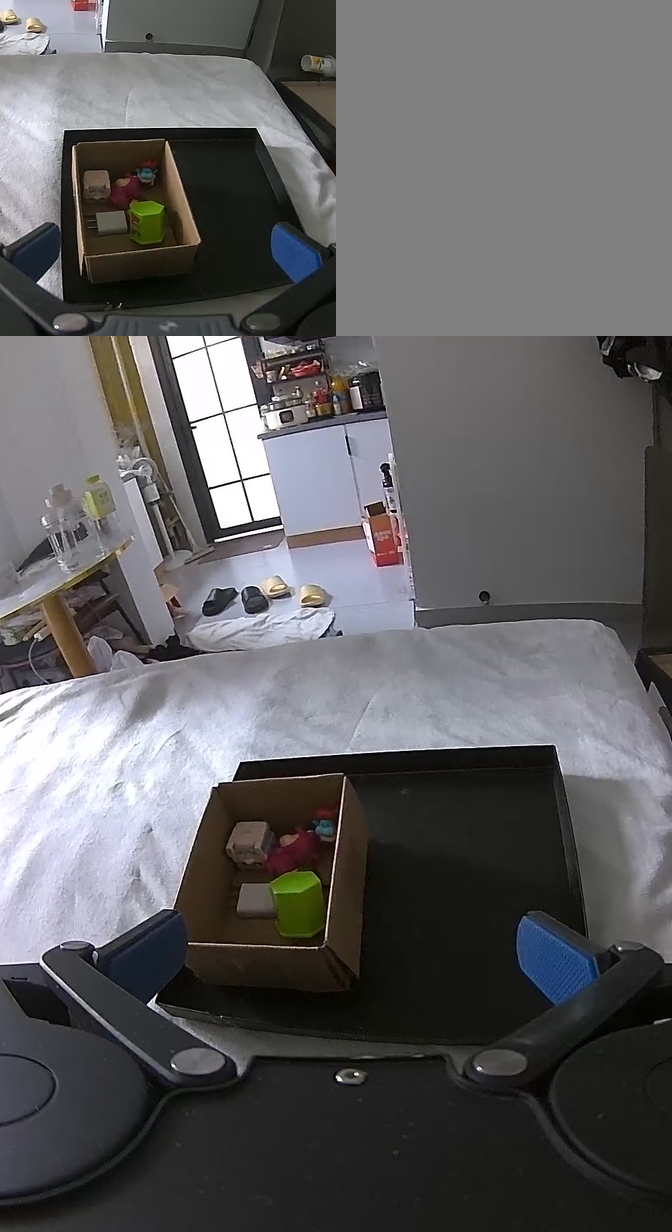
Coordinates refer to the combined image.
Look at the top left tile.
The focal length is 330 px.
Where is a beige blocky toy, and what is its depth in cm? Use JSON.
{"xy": [95, 185], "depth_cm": 50.2}
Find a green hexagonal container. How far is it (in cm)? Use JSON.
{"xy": [147, 220], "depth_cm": 45.6}
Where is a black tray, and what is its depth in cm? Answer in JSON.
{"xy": [238, 205], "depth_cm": 58.5}
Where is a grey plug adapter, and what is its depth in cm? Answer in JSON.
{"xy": [110, 223], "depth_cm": 48.8}
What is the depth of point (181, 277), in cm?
46.4
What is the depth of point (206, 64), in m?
0.969
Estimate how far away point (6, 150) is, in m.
0.594
